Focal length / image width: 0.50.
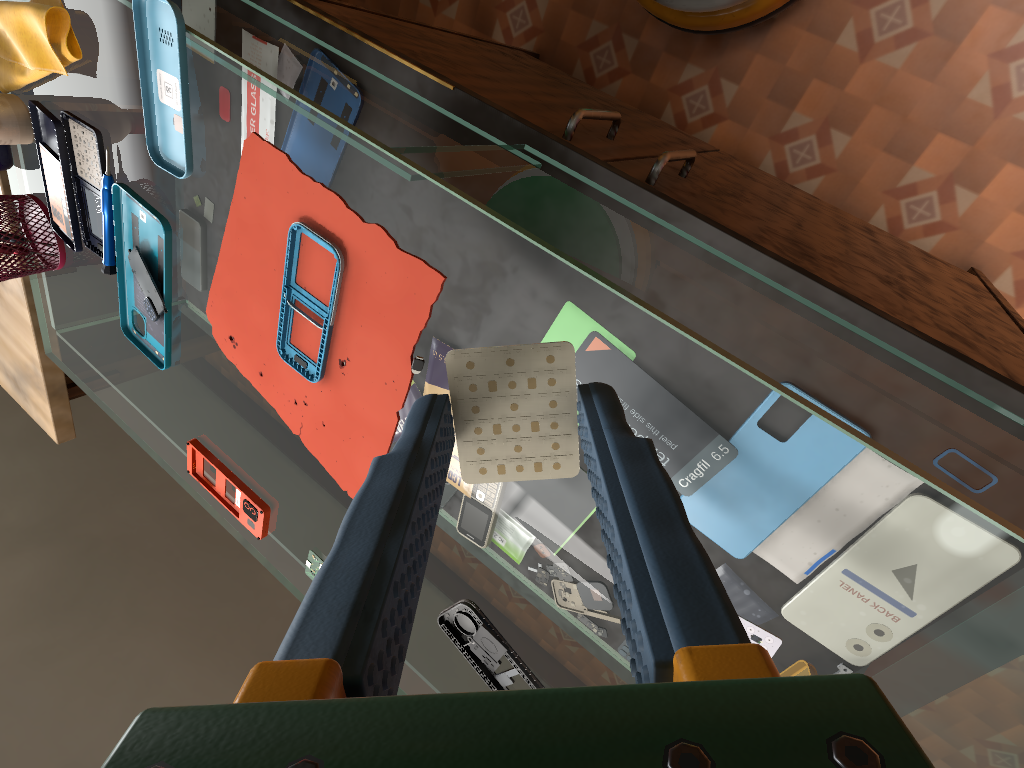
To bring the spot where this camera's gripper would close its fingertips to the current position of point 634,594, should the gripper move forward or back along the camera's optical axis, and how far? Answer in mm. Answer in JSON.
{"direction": "back", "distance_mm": 84}

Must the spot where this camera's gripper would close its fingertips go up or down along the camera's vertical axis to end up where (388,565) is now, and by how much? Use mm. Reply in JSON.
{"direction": "down", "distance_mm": 23}

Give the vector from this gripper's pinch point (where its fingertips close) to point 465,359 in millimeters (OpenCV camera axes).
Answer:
(-15, -16, -8)

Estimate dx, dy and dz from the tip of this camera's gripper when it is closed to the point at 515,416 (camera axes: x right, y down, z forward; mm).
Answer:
(0, 1, -1)

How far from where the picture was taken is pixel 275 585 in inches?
68.77

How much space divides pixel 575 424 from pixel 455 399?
0.126ft

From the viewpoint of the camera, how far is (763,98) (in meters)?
0.977

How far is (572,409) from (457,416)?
0.119 ft

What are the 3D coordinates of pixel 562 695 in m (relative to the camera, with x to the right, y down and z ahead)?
(0.005, 0.033, 0.057)

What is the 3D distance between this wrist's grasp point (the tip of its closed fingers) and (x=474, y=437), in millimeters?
15

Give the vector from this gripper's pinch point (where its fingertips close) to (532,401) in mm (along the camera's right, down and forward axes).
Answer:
(5, -4, -3)

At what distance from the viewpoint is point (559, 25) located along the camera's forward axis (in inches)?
43.79

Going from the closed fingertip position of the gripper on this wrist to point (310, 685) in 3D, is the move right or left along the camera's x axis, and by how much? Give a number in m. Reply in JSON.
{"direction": "left", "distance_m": 0.027}

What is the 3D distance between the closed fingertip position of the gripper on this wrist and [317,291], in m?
0.244

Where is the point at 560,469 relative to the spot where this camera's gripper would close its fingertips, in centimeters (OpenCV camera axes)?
(1.5, 1.9, 0.6)

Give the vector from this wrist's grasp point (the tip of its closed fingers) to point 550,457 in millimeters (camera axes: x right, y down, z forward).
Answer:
(12, 15, 4)

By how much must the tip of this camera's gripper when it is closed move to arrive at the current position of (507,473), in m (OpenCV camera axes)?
(-0.002, 0.020, 0.007)

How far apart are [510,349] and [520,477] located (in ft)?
0.146

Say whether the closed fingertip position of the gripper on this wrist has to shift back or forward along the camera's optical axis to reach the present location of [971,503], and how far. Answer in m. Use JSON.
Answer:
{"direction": "forward", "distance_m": 0.043}

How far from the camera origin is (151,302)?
18.67 inches
